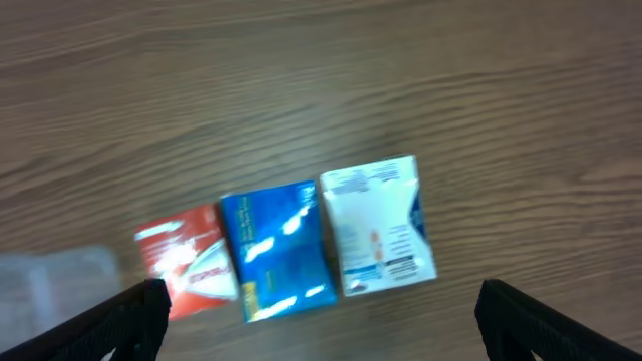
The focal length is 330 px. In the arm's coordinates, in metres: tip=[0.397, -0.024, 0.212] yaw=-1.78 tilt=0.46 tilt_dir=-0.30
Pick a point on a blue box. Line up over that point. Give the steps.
Blue box: at (273, 220)
Spot straight below the gripper: (309, 225)
Error right in the picture ≈ -0.032 m
Error up in the picture ≈ 0.006 m
Picture right, in the arm's axes = (cos(yaw), sin(yaw)) = (cos(-1.78), sin(-1.78)) = (-0.208, -0.978)
Picture up, in the arm's axes = (-sin(yaw), cos(yaw)) = (0.978, -0.208)
Move = error right × picture right + error up × picture up = -0.032 × (-0.208, -0.978) + 0.006 × (0.978, -0.208) = (0.013, 0.030) m
New position = tip + move = (0.397, -0.024) + (0.013, 0.030) = (0.410, 0.006) m
Distance to move = √(0.013² + 0.030²) = 0.033 m
Lined up before moving (within 0.02 m)? 0.033 ≥ 0.02, so no
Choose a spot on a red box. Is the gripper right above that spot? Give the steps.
Red box: at (179, 240)
Spot straight below the gripper: (309, 225)
Error right in the picture ≈ -0.114 m
Error up in the picture ≈ -0.013 m
Picture right, in the arm's axes = (cos(yaw), sin(yaw)) = (cos(-1.78), sin(-1.78)) = (-0.208, -0.978)
Picture up, in the arm's axes = (-sin(yaw), cos(yaw)) = (0.978, -0.208)
Move = error right × picture right + error up × picture up = -0.114 × (-0.208, -0.978) + (-0.013) × (0.978, -0.208) = (0.011, 0.114) m
New position = tip + move = (0.397, -0.024) + (0.011, 0.114) = (0.408, 0.090) m
Distance to move = √(0.011² + 0.114²) = 0.115 m
Lined up (within 0.02 m)? 0.115 ≥ 0.02, so no
